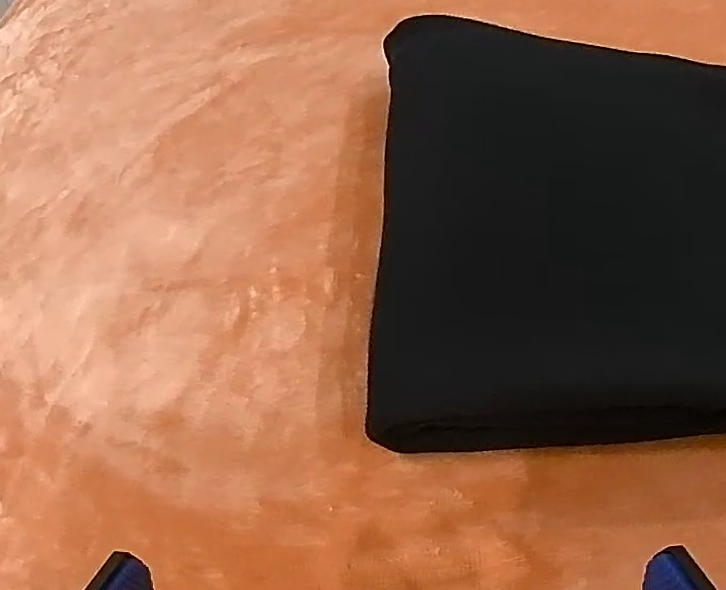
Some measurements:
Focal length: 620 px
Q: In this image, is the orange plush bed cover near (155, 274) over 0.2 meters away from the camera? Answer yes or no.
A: yes
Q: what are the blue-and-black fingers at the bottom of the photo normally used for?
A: they're used for gripping and picking things up.
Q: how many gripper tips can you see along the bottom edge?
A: there are two gripper tips.
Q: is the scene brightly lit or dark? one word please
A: bright
